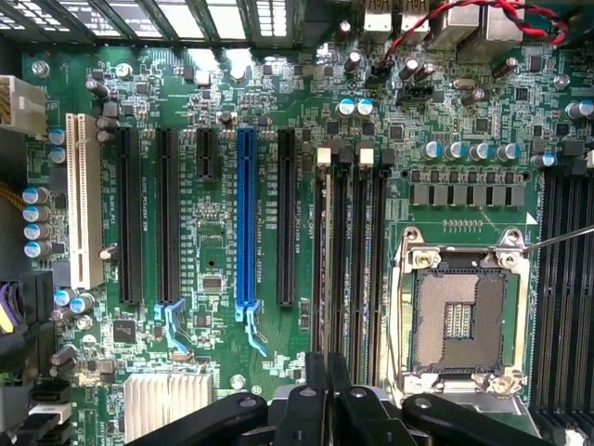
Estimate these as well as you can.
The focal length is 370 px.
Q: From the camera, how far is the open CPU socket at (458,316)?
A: 7.9 inches.
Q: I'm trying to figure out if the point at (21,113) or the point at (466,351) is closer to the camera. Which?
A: The point at (21,113).
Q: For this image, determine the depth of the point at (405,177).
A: 7.7 inches.
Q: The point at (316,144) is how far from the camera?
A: 7.6 inches.
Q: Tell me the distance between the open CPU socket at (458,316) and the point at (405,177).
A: 3.2 inches.
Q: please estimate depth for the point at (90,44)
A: 7.3 inches.
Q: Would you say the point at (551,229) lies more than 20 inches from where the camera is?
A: No.
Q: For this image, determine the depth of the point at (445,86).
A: 7.6 inches.
